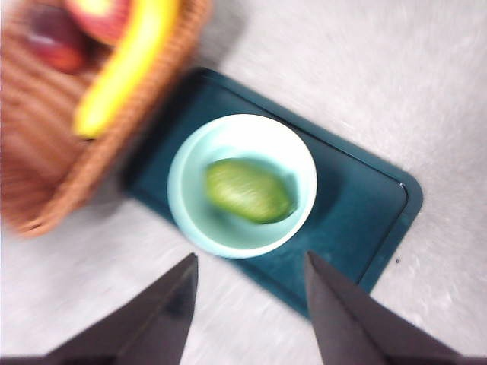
Need depth of the teal bowl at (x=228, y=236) from the camera.
[1] 40 in
[2] 12 in
[3] 22 in
[4] 74 in
2
the dark tray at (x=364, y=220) less than 20 in from the end effector fingertips
[1] No
[2] Yes
2
Looking at the gripper, is the teal bowl off to its left or its right?
[1] right
[2] left
2
